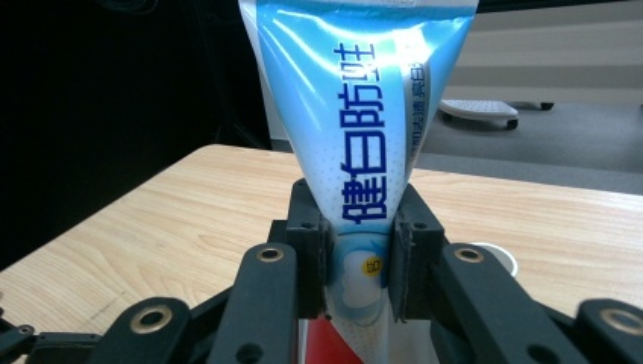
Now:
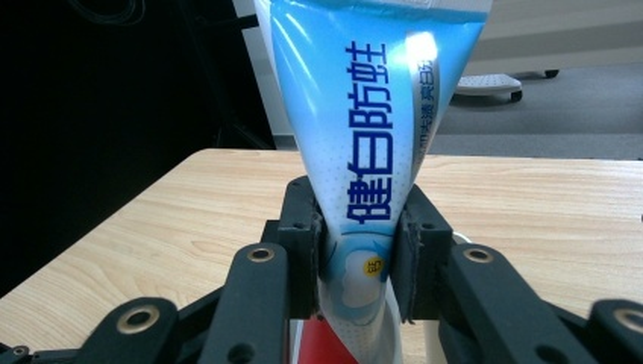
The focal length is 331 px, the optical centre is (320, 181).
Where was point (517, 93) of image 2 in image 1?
[513, 121]
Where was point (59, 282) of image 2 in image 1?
[58, 265]
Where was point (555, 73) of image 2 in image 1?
[551, 106]
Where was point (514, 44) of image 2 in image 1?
[516, 74]
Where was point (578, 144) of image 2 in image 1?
[568, 177]
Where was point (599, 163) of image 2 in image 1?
[606, 194]
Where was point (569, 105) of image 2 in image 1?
[562, 138]
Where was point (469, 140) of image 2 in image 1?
[464, 162]
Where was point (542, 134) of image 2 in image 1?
[534, 163]
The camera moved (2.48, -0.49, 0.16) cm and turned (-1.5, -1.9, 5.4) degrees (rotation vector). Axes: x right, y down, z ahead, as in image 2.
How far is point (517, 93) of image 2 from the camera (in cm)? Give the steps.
Same point in image 1: (513, 121)
Lens distortion: small
Without the rotation = (513, 121) rotated by (1.5, 1.9, -5.4) degrees = (522, 92)
Shift in x = 522 - 517 = 5 px, too small to triangulate
Depth: about 173.6 cm
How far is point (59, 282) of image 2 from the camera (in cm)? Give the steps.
Same point in image 1: (58, 265)
Lens distortion: small
Without the rotation = (58, 265) rotated by (1.5, 1.9, -5.4) degrees = (85, 277)
Shift in x = 85 - 59 = 26 px
Pixels from centre = 85 - 320 = -235 px
Depth = (focal length * move right - pixels from centre * move ahead) / shift = (331 * 2.48 - (-235) * 0.16) / 26 = (820.88 - (-37.6)) / 26 = 858.48 / 26 = 33.0 cm
